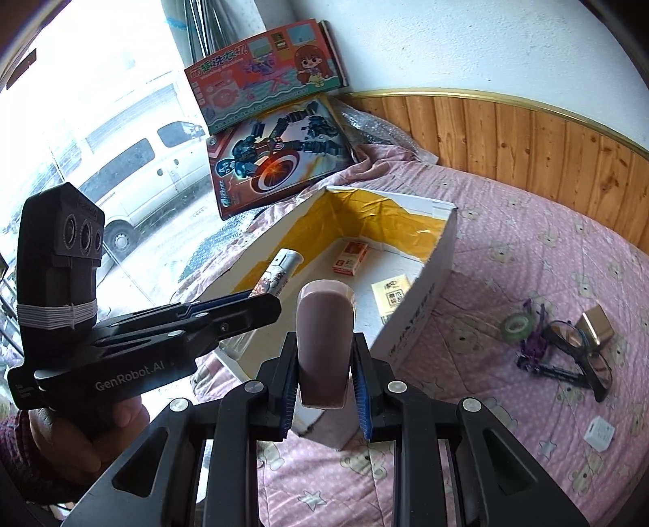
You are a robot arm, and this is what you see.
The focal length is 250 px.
Tell which is farther away: the pink stapler at pixel column 325, row 324 or the tape roll at pixel column 517, row 324.
tape roll
How wide is the pink stapler at pixel column 325, row 324, so I know how far to open the claw in cm? Number only.
2.1
How far is the pink stapler at pixel column 325, row 324 located from the tape roll at pixel column 517, row 324 in cm? Number only.
29.5
